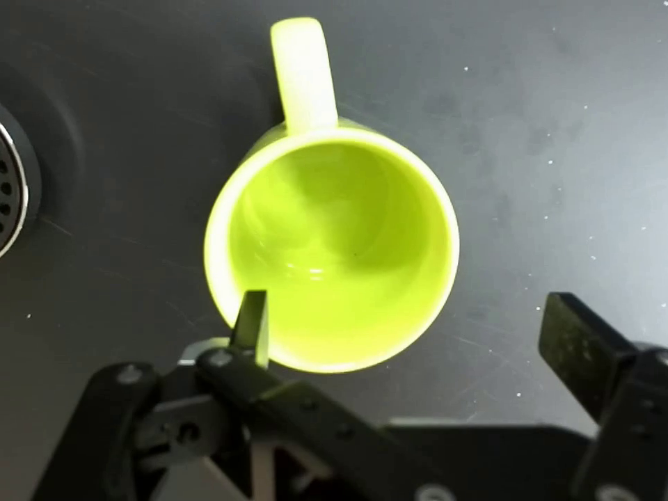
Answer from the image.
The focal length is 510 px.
[request] Estimate how far from the lens the spot at (44, 121) is. Use mm. Digits only.
[reply] 240
[request] Any lime-green mug in view? True or false?
[reply] True.
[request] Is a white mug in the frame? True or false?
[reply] False.
[request] Tell me the distance from the viewpoint to the spot at (568, 447). Use mm. Digits only.
[reply] 92
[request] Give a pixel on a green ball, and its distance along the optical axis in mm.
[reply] Not in this picture.
